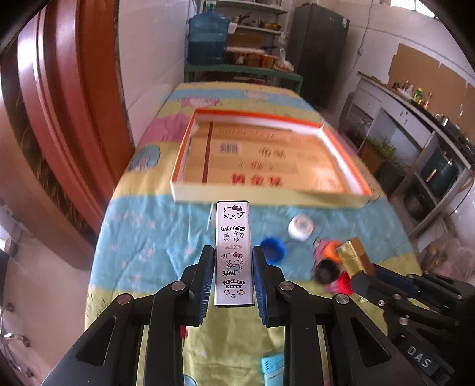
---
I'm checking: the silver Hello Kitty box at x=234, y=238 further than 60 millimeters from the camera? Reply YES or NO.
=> YES.
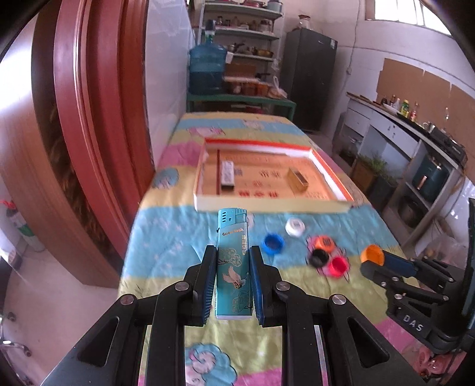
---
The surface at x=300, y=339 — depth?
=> Approximately 47 millimeters.
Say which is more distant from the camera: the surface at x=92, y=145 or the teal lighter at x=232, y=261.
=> The surface at x=92, y=145, I'd say.
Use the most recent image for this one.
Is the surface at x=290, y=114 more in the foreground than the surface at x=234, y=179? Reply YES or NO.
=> NO.
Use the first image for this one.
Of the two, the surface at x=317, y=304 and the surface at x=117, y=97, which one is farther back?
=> The surface at x=117, y=97 is deeper.
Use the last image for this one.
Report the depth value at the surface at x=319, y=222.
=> Maybe 299 millimeters.
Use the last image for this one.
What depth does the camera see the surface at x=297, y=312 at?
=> The camera is 61 millimeters from the surface at x=297, y=312.
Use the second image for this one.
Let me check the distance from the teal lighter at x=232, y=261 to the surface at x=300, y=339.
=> They're about 73 millimeters apart.
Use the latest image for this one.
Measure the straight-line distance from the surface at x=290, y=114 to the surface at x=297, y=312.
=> 1482 millimeters or so.
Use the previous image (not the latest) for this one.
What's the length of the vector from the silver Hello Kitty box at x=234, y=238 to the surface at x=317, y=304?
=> The distance is about 71 millimeters.
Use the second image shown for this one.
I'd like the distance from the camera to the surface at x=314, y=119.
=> It's 2206 millimeters away.
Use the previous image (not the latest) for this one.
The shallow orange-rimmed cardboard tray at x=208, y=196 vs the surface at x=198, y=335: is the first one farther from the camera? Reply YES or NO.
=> YES.
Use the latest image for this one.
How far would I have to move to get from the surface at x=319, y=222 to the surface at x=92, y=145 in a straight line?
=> Looks like 409 millimeters.
